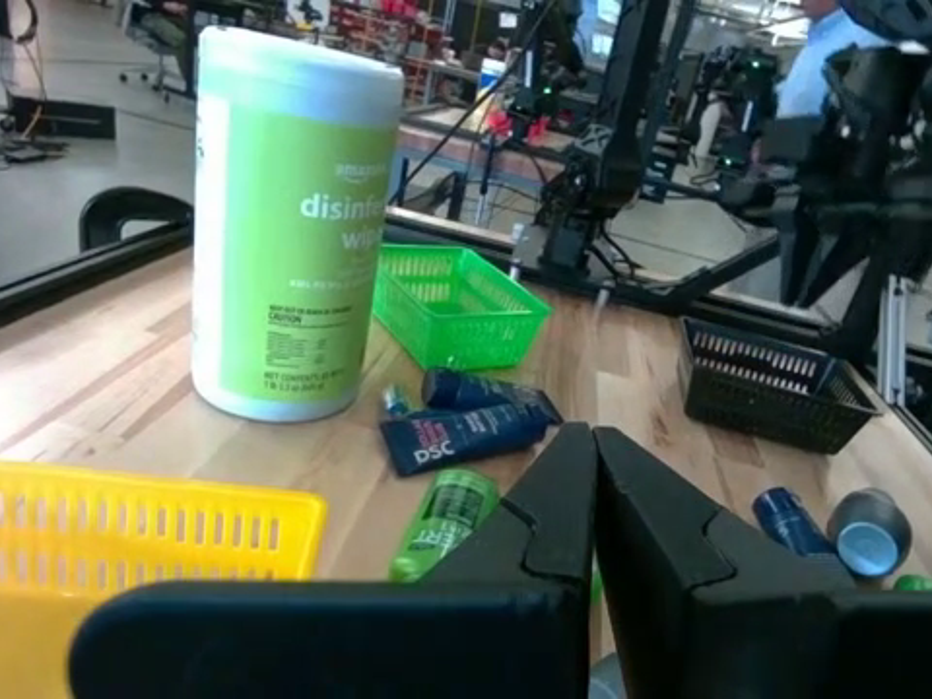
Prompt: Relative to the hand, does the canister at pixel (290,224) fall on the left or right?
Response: left

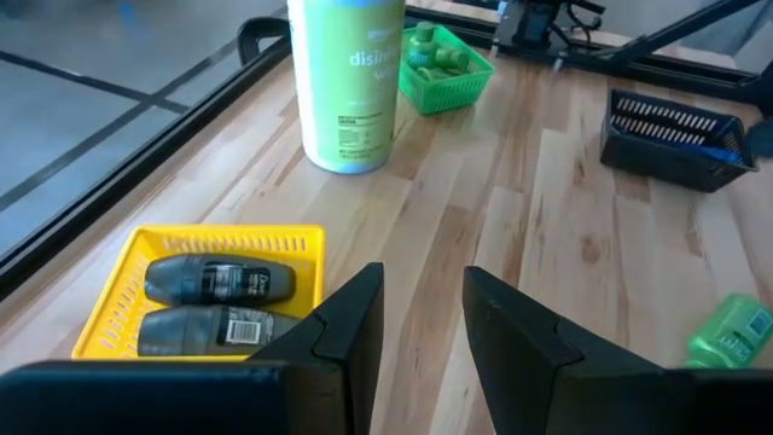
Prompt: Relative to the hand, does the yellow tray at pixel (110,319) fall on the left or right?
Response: left

